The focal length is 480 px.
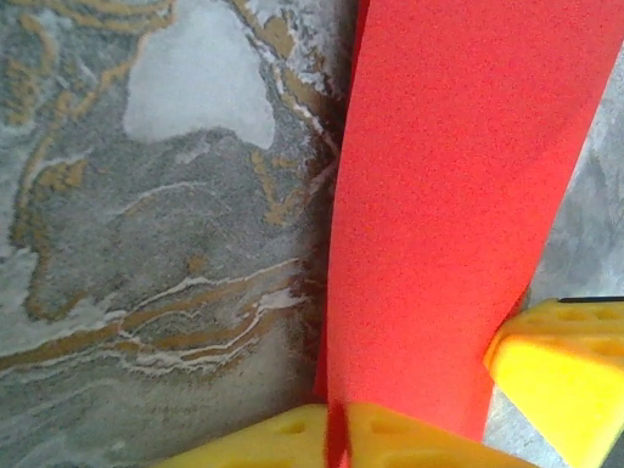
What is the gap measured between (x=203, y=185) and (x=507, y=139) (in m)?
0.076

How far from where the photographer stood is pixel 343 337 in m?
0.092

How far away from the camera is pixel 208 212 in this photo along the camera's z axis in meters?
0.066

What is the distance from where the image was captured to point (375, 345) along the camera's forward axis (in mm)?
100

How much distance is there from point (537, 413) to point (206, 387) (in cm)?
10.4

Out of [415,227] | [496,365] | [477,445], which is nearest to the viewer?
[477,445]

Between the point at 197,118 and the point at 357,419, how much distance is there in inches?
2.12

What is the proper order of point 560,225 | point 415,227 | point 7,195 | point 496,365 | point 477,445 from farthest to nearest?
point 560,225 → point 496,365 → point 415,227 → point 477,445 → point 7,195

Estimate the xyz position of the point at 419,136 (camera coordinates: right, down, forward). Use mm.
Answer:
(19, -18, 87)

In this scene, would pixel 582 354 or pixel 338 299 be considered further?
pixel 582 354

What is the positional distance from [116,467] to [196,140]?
0.158ft

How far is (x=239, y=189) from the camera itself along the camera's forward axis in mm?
69

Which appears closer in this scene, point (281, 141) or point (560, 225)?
point (281, 141)

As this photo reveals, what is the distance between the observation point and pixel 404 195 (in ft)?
0.295

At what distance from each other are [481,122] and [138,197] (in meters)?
0.072

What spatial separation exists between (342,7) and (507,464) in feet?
0.228

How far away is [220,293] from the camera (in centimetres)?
7.2

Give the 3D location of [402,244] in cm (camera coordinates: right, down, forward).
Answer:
(1.8, 0.2, 9.5)

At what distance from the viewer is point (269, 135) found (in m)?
0.069

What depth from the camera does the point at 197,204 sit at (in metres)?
0.065

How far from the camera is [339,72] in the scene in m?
0.075

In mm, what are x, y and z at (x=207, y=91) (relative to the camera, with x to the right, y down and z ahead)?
(-13, -18, 61)

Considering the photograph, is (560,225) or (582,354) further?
(560,225)
